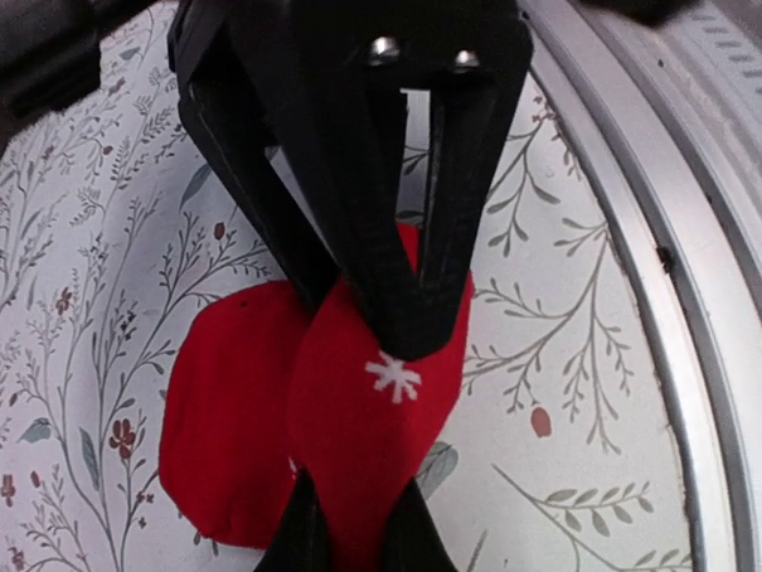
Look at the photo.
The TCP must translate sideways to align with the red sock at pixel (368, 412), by 0.2 cm right.
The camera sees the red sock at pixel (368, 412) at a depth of 7.9 cm.
